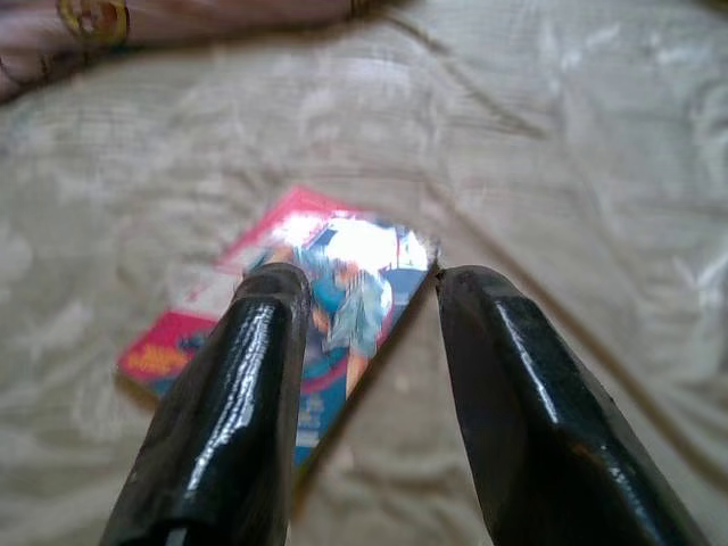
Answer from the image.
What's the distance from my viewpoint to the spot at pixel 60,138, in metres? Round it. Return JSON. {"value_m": 0.44}
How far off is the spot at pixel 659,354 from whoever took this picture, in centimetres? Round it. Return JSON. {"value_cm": 31}
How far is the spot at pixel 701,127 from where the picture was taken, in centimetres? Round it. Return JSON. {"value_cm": 48}
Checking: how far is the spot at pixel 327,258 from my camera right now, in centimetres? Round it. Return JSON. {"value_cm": 35}
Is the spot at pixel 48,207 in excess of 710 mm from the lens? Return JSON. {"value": false}
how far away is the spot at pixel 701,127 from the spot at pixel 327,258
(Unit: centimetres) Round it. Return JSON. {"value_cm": 44}
